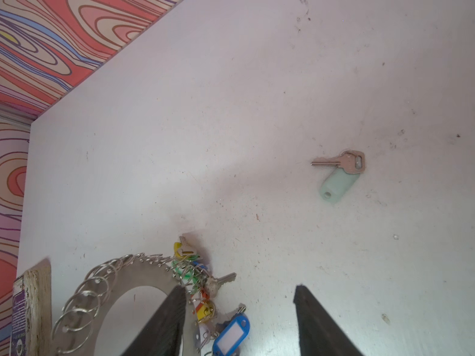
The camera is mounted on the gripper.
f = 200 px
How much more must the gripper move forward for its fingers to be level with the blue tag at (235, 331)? Roughly 7.5 centimeters.
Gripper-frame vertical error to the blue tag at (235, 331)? Down by 16.3 centimeters.
